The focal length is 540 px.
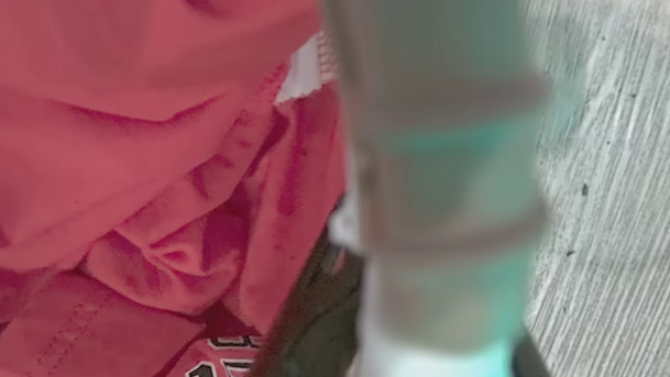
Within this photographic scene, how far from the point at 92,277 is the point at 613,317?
0.637ft

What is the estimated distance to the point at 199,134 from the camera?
158mm

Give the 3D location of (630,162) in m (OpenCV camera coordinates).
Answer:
(0.107, -0.009, 0.188)

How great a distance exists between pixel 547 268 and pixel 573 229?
19mm

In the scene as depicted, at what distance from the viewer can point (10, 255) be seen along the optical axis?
0.632ft

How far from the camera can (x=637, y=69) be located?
0.579ft

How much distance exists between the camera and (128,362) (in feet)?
0.671

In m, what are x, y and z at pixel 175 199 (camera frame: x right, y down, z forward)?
(-0.051, 0.003, 0.184)

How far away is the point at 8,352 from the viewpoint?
0.204m

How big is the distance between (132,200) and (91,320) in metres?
0.055

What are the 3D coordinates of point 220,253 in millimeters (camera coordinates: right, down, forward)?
(-39, 22, 197)

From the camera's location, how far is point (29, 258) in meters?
0.195

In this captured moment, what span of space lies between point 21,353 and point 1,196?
5.9cm

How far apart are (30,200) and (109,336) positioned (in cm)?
5.7

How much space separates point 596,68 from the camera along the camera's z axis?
18.0 centimetres

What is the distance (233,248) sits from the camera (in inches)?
7.75

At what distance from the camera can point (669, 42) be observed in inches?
6.71
